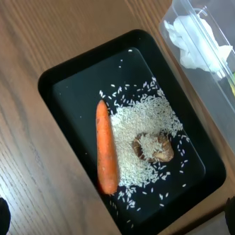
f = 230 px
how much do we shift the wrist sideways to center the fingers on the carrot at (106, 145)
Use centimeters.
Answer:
I'd say 1.7 cm left.
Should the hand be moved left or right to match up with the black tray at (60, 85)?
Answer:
Easy: left.
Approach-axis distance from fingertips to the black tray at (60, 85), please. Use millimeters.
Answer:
I'd say 268 mm.
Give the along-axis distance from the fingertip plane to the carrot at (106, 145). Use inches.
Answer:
Looks like 8.5 in.
